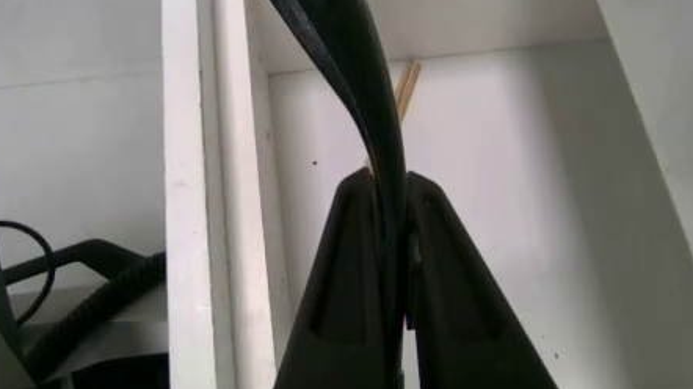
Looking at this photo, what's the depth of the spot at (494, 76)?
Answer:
The spot at (494, 76) sits about 43.3 cm away.
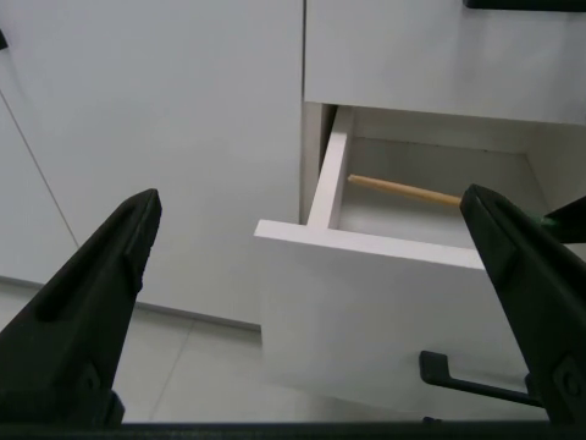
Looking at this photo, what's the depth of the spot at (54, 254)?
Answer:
The spot at (54, 254) sits about 69.8 cm away.
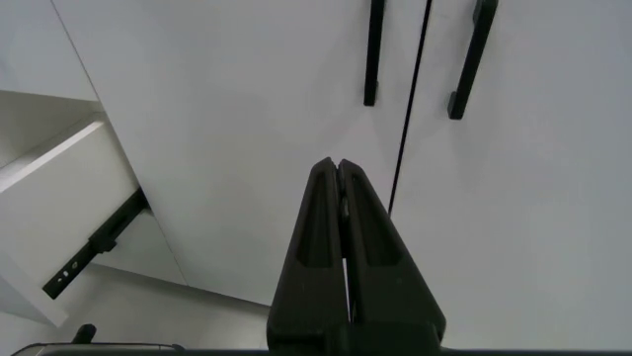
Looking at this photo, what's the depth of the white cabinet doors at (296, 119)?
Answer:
The white cabinet doors at (296, 119) sits about 37.6 cm away.
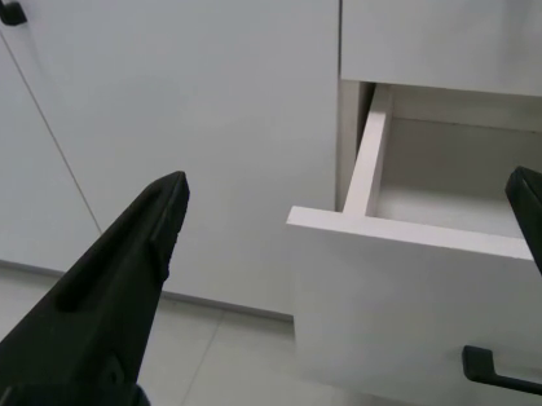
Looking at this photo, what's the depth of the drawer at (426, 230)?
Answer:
The drawer at (426, 230) sits about 26.4 cm away.
